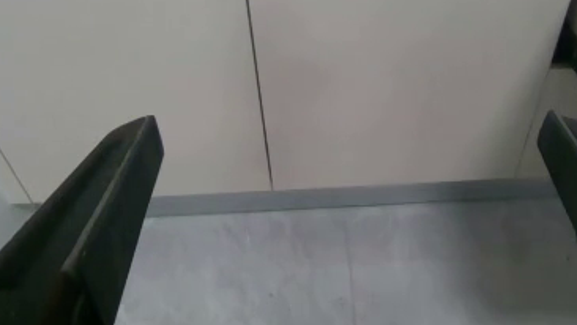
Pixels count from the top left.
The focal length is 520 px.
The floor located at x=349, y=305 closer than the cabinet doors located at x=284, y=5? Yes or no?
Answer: no
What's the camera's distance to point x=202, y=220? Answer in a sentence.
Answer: Relative to the camera, point x=202, y=220 sits at a depth of 994 mm.
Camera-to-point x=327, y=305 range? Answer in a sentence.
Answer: From the viewpoint of this photo, point x=327, y=305 is 855 mm away.
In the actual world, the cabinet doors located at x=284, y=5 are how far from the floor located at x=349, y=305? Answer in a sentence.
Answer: The estimated distance from the floor located at x=349, y=305 to the cabinet doors located at x=284, y=5 is 495 mm.
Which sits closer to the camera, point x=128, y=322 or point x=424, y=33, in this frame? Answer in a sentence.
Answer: Looking at point x=128, y=322 and point x=424, y=33, the camera sits closer to point x=424, y=33.
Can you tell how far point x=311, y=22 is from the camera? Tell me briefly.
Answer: The picture puts point x=311, y=22 at a depth of 660 mm.
